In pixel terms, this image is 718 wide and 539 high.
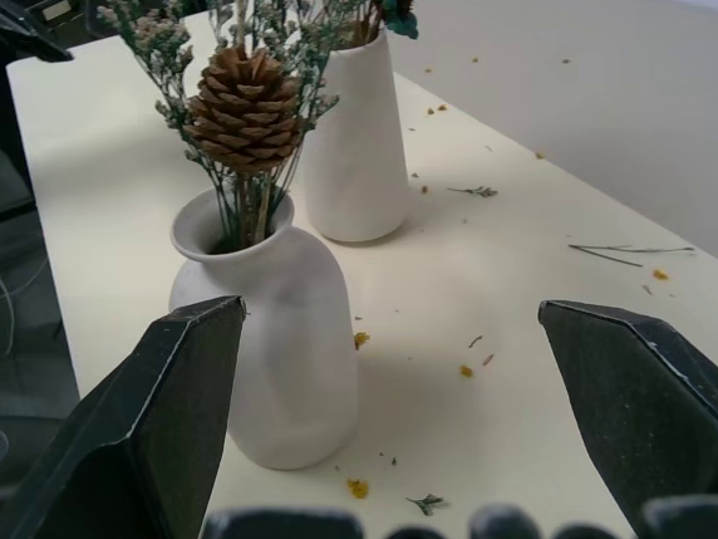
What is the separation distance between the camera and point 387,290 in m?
0.344

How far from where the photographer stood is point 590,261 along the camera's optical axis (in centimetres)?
35.4

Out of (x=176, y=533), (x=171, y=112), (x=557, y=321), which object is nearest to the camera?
(x=176, y=533)

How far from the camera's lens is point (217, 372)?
0.086 meters

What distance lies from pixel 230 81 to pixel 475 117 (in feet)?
1.278

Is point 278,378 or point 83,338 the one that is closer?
point 278,378

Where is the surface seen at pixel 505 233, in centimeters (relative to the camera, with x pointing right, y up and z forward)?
(11.1, 2.8, 37.9)

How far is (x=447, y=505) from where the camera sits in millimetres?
245

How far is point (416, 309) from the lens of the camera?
333mm

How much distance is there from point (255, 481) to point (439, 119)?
378mm

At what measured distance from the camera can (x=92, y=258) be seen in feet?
1.262

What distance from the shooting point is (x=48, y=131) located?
1.749 ft

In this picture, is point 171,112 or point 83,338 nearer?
point 171,112

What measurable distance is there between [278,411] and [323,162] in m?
0.173

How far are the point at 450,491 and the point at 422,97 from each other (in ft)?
1.338

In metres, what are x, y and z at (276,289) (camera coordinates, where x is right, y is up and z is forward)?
(-0.031, -0.008, 0.187)

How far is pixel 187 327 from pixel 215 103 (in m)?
0.102

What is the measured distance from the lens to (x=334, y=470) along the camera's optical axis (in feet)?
0.847

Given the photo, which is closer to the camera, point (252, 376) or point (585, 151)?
point (252, 376)

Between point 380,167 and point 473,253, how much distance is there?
9.6 cm

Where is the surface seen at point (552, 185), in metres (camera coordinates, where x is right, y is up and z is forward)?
(0.162, 0.071, 0.417)

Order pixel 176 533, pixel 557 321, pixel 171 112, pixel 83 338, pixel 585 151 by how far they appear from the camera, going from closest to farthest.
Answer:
pixel 176 533 < pixel 557 321 < pixel 171 112 < pixel 83 338 < pixel 585 151

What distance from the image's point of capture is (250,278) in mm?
185
